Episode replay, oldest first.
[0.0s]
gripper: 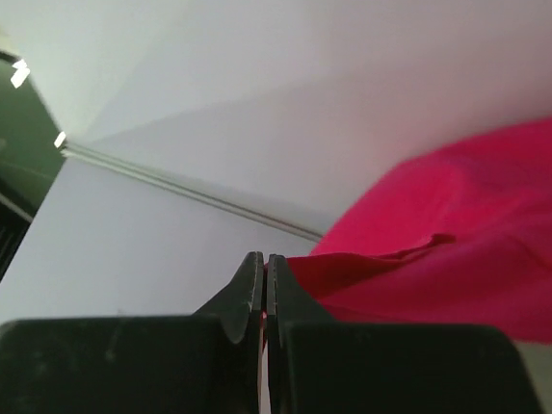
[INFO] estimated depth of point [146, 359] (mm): 32
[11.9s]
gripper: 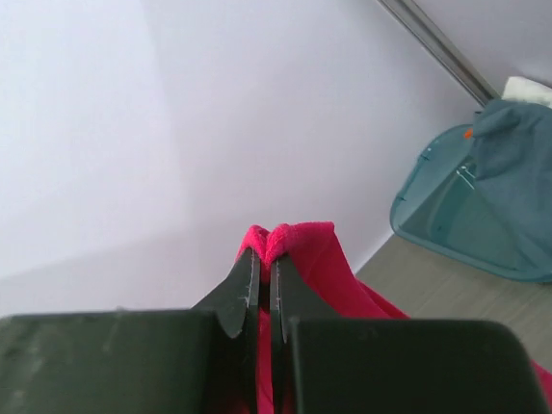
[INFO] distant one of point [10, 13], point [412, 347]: point [10, 13]
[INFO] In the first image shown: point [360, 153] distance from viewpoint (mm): 663
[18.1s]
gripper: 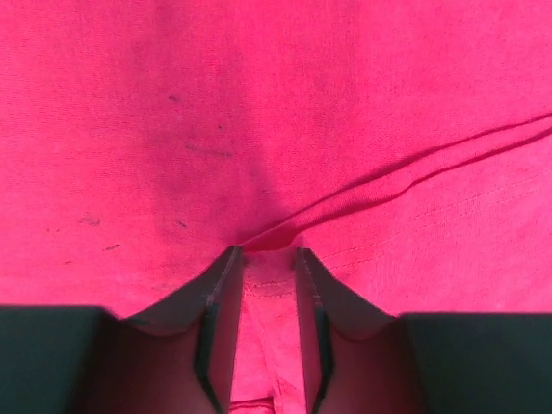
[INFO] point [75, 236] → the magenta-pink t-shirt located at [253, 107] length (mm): 86
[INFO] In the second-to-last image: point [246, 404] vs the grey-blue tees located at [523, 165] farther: grey-blue tees located at [523, 165]
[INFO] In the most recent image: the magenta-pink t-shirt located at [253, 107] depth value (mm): 136
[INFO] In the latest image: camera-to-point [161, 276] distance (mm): 158
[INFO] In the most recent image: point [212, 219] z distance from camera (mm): 151
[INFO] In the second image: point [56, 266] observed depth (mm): 775
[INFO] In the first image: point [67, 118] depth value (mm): 850
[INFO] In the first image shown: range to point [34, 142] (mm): 1697
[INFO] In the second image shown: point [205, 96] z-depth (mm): 677
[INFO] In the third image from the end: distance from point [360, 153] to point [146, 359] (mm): 659
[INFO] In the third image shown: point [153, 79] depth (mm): 129
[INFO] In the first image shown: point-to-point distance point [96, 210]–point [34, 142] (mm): 985
